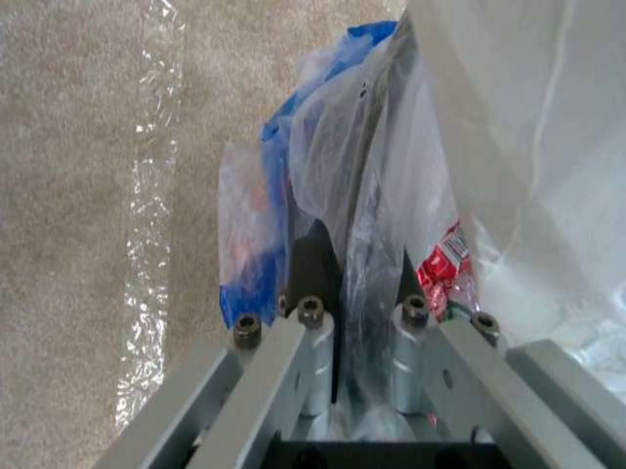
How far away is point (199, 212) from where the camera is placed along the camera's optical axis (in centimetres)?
37.5

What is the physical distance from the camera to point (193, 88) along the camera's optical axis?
0.377 m

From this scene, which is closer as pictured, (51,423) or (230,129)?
(51,423)

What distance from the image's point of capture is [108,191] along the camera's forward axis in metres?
0.327

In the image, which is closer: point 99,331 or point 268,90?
point 99,331

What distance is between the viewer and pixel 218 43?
395mm

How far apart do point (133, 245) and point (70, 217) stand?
0.058m

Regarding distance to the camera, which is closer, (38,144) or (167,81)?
(38,144)

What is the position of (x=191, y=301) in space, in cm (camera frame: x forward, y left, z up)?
(36.7, 13.8, -5.8)

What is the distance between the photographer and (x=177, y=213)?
0.362 m

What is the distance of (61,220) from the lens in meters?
0.306

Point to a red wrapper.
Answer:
(447,261)

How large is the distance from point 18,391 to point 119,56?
0.851ft

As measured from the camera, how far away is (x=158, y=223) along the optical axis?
351mm

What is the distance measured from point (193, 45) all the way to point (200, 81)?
0.103ft

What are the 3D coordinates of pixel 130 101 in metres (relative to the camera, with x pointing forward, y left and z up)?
(0.340, 0.193, 0.106)

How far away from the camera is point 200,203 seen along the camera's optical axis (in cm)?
37.6

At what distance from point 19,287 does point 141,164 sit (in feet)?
0.443
